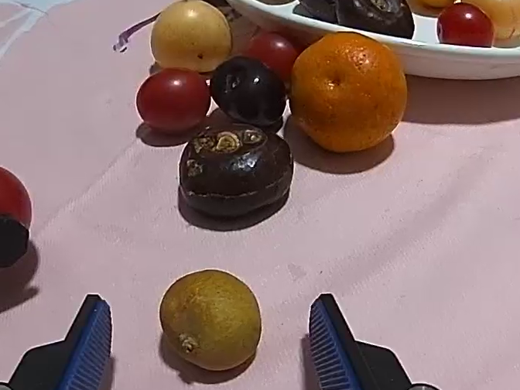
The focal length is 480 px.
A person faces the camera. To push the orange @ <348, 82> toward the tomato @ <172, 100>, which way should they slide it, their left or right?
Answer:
right
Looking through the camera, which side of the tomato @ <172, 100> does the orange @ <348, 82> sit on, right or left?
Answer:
right
